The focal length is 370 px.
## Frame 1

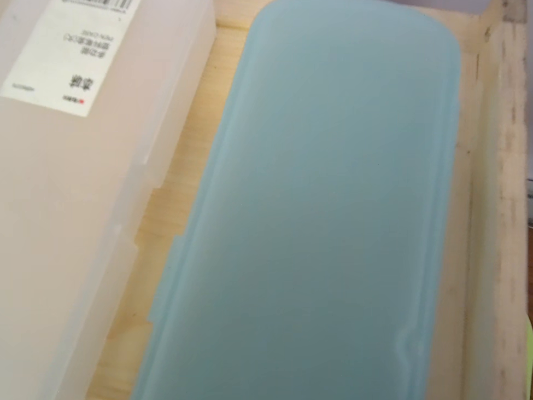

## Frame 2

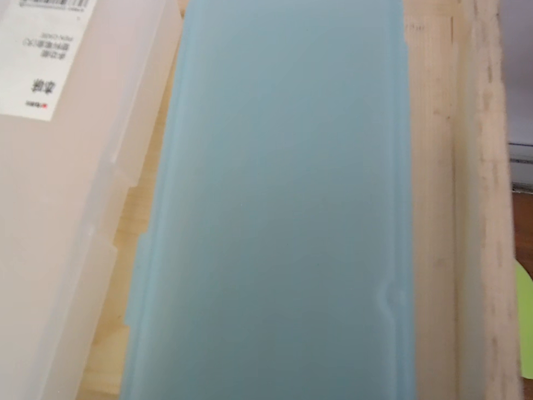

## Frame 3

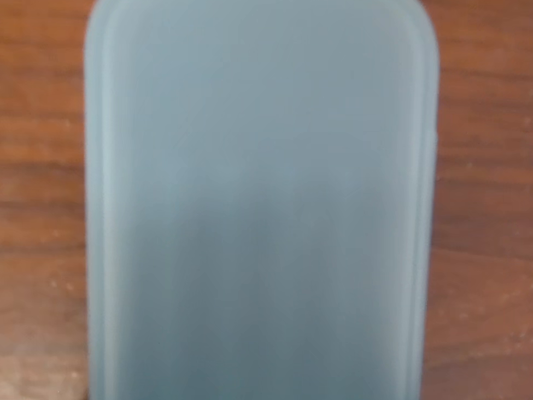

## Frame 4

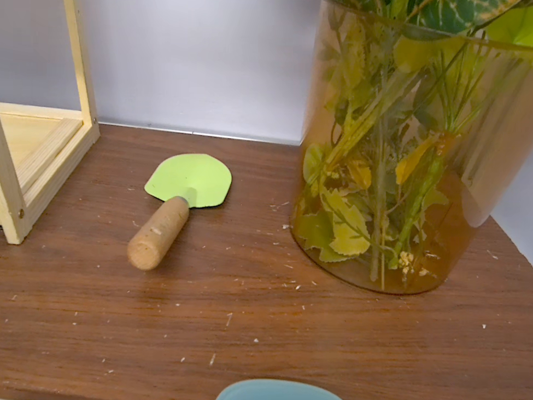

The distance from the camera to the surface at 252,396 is 0.184 meters.
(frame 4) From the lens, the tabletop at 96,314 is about 0.231 meters away.
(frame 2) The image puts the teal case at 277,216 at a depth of 0.105 meters.
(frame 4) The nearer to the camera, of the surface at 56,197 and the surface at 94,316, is the surface at 94,316.
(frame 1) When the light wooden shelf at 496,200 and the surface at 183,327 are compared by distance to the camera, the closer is the surface at 183,327.
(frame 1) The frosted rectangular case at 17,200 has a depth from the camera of 0.117 meters.
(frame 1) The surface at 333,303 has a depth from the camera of 0.109 meters.
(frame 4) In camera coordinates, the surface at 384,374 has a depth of 0.227 meters.
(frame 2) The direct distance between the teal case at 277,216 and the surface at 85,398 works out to 0.081 meters.
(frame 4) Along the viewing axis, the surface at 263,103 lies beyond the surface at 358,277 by 0.187 meters.
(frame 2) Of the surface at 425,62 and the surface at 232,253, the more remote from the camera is the surface at 425,62.
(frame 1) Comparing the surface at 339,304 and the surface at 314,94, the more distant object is the surface at 314,94.
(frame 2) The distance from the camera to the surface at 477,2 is 0.144 meters.
